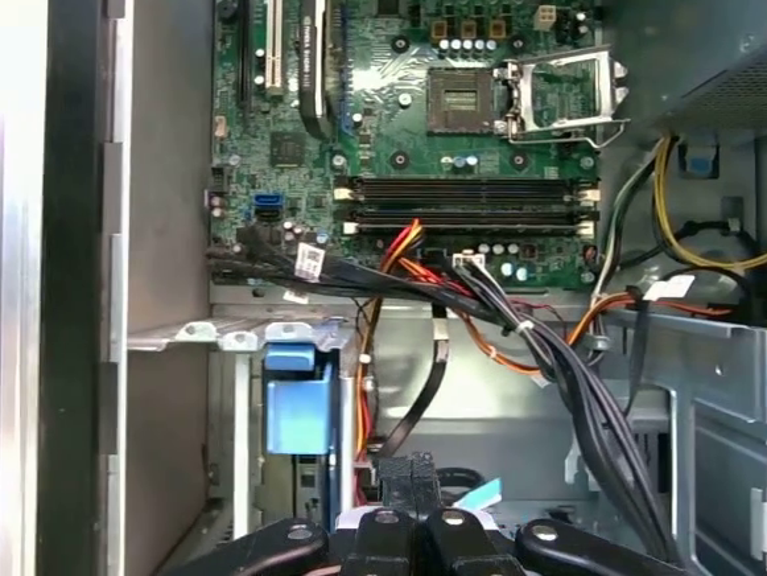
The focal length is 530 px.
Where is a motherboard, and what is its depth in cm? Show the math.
Location: (375, 103)
Edge pixels: (215, 113), (590, 116)
Size in pixels = sqrt((590 - 215)**2 + (116 - 113)**2) = 375 px
Physical size ~ 23.5 cm
Depth = focal length * physical size / size in pixels = 530 * 23.5 / 375 = 33.2 cm
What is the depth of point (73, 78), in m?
0.176
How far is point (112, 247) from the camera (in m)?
0.181
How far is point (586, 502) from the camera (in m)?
0.340
